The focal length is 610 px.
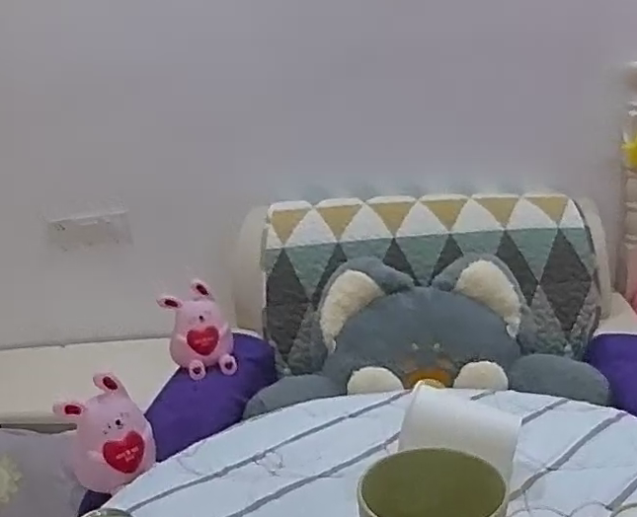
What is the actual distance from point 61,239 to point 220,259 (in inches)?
17.17

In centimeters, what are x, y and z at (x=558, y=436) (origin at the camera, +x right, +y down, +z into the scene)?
(20.7, 14.9, 48.0)

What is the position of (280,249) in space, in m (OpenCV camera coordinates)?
(-0.075, -0.020, 1.221)

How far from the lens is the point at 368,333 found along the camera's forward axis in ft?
3.44

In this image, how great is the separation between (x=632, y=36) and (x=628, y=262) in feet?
1.68

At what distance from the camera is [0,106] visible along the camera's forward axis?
1.40 m

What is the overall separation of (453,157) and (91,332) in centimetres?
100.8

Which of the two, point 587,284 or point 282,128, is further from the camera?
point 282,128

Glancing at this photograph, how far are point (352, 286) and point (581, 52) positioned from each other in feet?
2.33

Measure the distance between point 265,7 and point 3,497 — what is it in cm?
111.4

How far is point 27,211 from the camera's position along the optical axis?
1.47 metres

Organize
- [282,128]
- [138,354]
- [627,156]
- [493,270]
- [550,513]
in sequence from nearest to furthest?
[550,513], [493,270], [627,156], [282,128], [138,354]

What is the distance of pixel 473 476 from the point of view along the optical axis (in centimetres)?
30.8

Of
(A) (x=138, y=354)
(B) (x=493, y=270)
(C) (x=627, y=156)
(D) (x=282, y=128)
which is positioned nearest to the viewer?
(B) (x=493, y=270)

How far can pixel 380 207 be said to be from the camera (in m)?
1.26

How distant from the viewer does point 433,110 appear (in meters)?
1.26

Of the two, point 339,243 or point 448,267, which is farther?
point 339,243

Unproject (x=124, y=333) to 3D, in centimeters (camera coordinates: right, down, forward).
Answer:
(-50.4, 18.0, 152.1)

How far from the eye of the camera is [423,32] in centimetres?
122.0

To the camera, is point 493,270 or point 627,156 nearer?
point 493,270

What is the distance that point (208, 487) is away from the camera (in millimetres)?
465

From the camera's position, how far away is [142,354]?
1434 millimetres

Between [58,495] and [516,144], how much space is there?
1.14m
